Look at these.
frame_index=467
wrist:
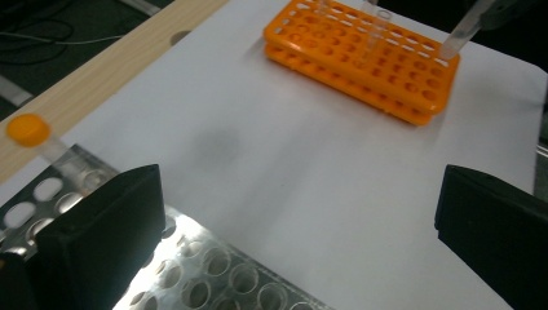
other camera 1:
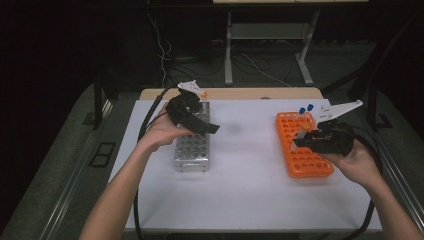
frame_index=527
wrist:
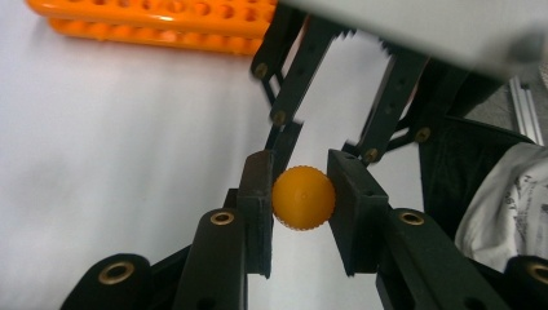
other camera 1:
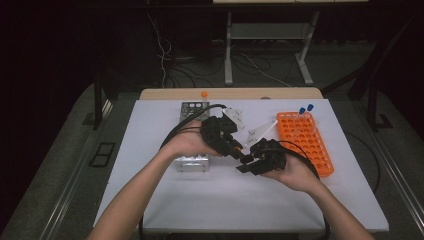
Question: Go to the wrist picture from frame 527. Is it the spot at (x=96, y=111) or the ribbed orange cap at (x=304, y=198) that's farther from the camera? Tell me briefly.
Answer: The spot at (x=96, y=111).

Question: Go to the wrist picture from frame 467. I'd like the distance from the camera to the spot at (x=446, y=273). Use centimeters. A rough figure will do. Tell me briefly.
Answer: Approximately 28 centimetres.

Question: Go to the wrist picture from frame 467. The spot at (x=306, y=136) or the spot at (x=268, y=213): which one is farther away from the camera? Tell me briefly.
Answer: That would be the spot at (x=306, y=136).

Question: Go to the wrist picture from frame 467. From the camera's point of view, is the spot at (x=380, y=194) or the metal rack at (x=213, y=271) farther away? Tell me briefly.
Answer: I think the spot at (x=380, y=194).

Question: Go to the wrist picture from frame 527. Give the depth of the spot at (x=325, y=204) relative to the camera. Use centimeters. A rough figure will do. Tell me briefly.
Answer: About 9 centimetres from the camera.

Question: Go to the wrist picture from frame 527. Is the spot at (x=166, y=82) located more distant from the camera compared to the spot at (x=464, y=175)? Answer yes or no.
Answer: No

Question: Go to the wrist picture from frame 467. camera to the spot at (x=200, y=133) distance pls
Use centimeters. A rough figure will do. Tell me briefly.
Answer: The camera is 34 centimetres from the spot at (x=200, y=133).

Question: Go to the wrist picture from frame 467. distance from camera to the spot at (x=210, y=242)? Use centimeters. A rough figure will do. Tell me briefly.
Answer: About 20 centimetres.

